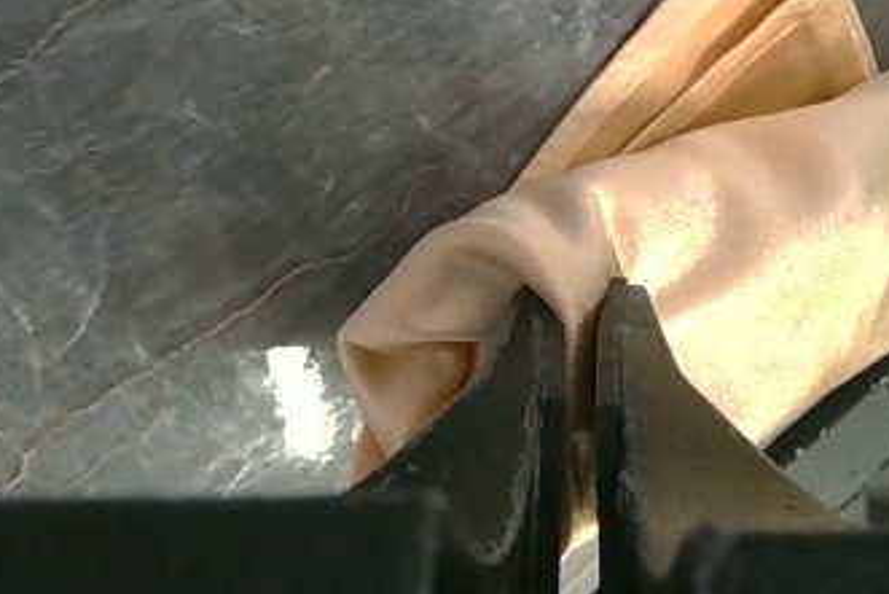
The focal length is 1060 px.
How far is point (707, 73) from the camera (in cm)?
18.9
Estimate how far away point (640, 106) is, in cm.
18.1
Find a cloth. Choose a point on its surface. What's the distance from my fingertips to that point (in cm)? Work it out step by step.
Where the fingertips would meet: at (586, 305), depth: about 14.9 cm
Cloth: at (807, 237), depth: about 18.0 cm
Ahead = object depth - fingertip depth = 18.0 - 14.9 = 3.1 cm
Right of the fingertips: about 3.7 cm
Down from the fingertips: about -0.8 cm
Total distance = sqrt(ahead^2 + right^2 + down^2) = sqrt(3.1^2 + 3.7^2 + (-0.8)^2) = 4.9 cm
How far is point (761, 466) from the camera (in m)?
0.084
